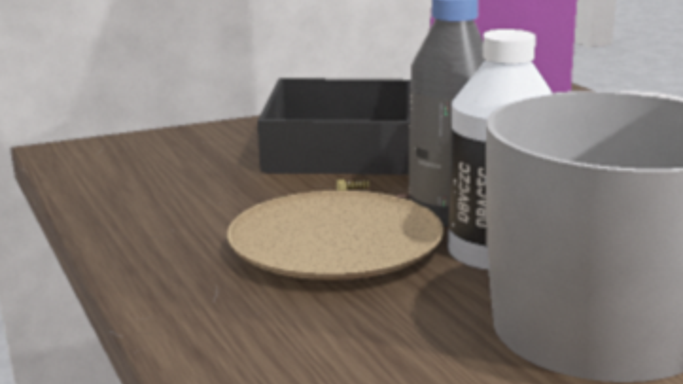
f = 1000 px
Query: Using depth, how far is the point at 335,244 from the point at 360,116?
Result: Around 27.6cm
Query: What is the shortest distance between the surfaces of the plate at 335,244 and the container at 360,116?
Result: Around 7.4cm
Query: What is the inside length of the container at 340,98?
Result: Around 12.6cm
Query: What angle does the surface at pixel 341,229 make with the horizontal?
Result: Around 0°
